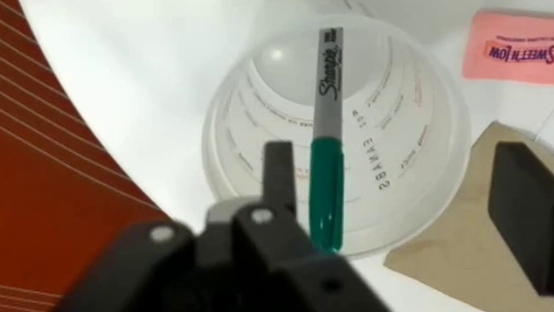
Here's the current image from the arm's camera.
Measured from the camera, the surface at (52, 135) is 24.9 inches away.
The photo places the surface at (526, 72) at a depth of 12.8 inches.
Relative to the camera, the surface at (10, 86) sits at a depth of 23.9 inches.
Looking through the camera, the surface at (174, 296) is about 4.4 inches away.
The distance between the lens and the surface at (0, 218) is 26.5 inches.
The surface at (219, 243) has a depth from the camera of 4.9 inches.
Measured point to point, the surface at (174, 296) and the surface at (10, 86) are 21.9 inches apart.
